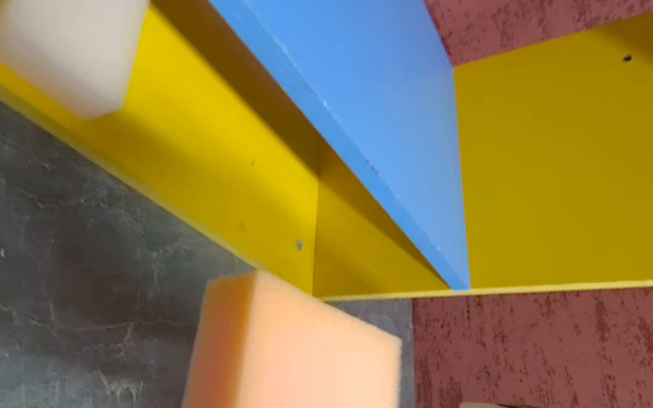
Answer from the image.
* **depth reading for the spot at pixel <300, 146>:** 49.4 centimetres
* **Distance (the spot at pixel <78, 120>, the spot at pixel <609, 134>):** 37.4 centimetres
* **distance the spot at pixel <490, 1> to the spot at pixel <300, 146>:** 27.8 centimetres
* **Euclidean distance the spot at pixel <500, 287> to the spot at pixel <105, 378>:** 28.5 centimetres
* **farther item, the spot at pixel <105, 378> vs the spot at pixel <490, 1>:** the spot at pixel <490, 1>
